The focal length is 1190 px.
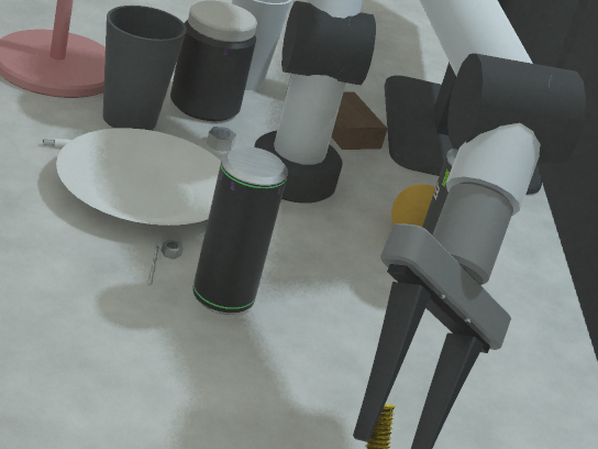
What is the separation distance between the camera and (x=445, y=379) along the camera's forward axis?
0.776 metres

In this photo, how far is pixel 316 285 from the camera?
3.419 feet

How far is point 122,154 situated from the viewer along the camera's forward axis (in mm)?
1137

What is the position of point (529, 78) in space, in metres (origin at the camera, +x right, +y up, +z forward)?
(0.154, 0.097, 0.793)

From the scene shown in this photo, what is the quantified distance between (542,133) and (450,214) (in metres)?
0.086

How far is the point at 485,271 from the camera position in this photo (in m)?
0.764

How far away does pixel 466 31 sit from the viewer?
0.848 metres

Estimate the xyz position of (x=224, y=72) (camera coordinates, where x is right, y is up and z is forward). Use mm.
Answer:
(-76, 156, 1215)

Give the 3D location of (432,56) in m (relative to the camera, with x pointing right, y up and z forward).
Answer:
(0.173, 0.218, 1.537)

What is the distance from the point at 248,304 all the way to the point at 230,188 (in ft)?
0.373

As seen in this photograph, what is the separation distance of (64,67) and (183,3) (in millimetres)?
293

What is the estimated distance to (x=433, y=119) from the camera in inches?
53.39

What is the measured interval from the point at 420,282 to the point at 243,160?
0.236 meters

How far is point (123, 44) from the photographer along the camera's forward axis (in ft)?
3.718

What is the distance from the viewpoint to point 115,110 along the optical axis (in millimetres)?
1180

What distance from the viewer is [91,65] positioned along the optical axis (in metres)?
1.266
